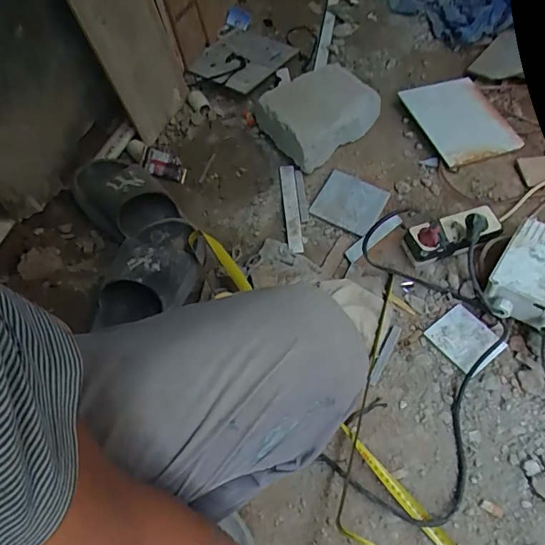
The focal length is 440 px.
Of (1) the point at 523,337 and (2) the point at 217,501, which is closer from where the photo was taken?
(2) the point at 217,501

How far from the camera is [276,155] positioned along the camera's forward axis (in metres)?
0.86

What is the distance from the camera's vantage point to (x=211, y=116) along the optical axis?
924mm

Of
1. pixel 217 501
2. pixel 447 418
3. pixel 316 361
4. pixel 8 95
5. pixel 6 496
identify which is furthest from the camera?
pixel 8 95

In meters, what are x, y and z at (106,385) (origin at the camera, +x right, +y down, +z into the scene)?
(-0.111, 0.076, 0.296)

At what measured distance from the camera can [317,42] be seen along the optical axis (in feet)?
3.35

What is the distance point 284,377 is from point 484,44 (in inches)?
41.17

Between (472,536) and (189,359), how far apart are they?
47.6 cm

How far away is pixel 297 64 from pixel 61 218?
1.956 feet

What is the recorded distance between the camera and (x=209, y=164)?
0.87 meters

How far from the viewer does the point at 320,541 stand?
54.9 cm

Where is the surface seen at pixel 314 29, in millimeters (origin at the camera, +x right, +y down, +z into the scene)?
(100, -580, 1058)

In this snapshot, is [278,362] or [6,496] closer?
[6,496]

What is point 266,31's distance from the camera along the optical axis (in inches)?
42.42

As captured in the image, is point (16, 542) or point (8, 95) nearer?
point (16, 542)

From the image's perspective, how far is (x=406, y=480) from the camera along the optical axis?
0.58 metres

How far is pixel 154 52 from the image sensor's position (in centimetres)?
84.0

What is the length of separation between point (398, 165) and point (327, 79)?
0.723 ft

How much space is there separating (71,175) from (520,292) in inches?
29.81

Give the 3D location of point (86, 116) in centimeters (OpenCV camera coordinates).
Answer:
(-33.8, -28.3, 80.3)

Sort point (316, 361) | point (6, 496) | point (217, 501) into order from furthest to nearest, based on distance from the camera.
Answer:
point (217, 501)
point (316, 361)
point (6, 496)

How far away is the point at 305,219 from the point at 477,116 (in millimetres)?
440

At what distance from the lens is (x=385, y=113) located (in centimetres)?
93.3
